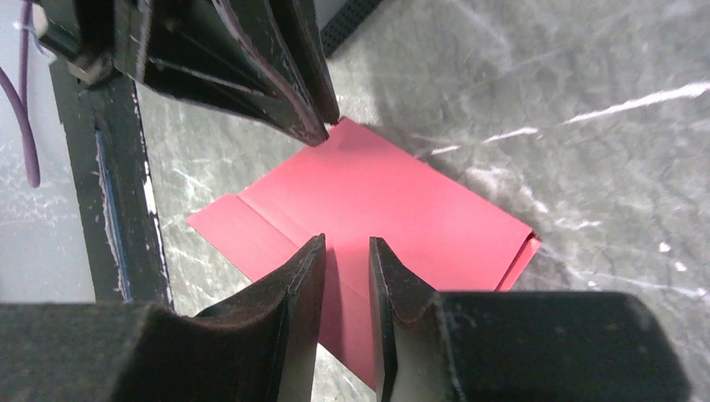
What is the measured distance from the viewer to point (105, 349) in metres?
0.031

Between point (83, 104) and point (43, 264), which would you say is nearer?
point (83, 104)

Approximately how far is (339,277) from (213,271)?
196 millimetres

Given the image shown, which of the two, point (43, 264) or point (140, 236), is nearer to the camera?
point (140, 236)

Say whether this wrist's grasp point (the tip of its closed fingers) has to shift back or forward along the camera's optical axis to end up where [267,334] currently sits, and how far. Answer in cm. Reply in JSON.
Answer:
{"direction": "back", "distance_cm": 8.8}

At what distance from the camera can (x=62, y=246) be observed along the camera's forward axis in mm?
404

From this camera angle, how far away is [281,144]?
0.264 meters

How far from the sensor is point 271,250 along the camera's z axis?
0.509 ft

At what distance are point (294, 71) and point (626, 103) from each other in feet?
0.516

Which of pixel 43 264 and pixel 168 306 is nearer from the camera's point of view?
pixel 168 306

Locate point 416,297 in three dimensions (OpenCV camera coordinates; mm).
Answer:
(12, 22, 82)

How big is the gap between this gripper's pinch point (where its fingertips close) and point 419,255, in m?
0.034

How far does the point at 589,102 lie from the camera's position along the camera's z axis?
0.180 m

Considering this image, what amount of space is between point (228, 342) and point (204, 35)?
0.123 meters

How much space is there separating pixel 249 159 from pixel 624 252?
0.802 feet

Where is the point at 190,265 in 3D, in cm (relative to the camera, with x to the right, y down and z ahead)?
(-15.0, 5.8, 31.7)

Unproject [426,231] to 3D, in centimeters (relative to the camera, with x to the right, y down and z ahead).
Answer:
(3.0, 1.5, 16.8)

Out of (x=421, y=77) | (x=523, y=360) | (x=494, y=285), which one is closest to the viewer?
(x=523, y=360)

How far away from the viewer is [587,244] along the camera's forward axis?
0.184 metres

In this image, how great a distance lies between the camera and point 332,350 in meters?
0.132

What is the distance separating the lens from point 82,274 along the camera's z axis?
1.277 feet

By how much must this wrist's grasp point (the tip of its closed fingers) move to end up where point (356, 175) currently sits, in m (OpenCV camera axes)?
(0.003, -0.031, 0.035)

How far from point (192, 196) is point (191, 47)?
0.657 ft

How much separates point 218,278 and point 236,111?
0.615 ft

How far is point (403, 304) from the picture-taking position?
7.7 cm

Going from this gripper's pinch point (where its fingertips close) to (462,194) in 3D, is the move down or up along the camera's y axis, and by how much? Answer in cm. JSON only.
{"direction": "up", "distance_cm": 2.1}

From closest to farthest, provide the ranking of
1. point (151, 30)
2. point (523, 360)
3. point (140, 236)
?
1. point (523, 360)
2. point (151, 30)
3. point (140, 236)
